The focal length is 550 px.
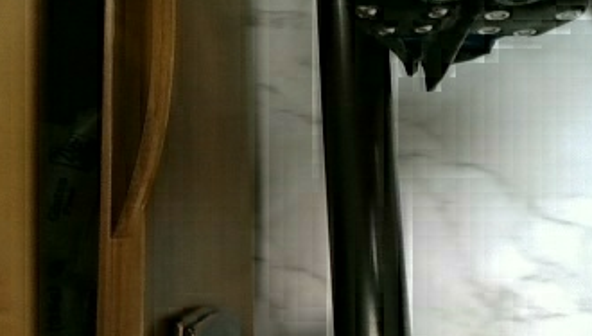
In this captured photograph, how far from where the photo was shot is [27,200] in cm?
13.2

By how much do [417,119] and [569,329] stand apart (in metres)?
0.10

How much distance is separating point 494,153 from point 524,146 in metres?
0.01

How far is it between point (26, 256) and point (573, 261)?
19.4 cm

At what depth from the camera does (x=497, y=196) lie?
228 millimetres

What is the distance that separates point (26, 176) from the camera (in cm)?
13.3

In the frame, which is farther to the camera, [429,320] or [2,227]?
[429,320]

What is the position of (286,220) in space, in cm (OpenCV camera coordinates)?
(-0.4, 2.3, 24.0)

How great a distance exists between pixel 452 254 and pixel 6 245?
164mm

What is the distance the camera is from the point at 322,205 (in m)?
0.24

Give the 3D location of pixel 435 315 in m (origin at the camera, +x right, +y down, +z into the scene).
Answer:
(0.056, 0.060, 0.223)

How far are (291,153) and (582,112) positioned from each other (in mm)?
124

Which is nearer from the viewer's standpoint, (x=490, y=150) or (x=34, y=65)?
(x=34, y=65)

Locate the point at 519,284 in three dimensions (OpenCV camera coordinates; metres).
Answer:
(0.089, 0.047, 0.219)

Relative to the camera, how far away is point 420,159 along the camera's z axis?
9.34 inches

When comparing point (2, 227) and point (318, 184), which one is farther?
point (318, 184)

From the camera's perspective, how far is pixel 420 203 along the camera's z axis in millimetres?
233

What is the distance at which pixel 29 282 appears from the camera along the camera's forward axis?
129 millimetres

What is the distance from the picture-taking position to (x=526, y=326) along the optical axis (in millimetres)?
216

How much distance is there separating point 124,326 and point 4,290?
29mm

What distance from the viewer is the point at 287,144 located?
0.25m
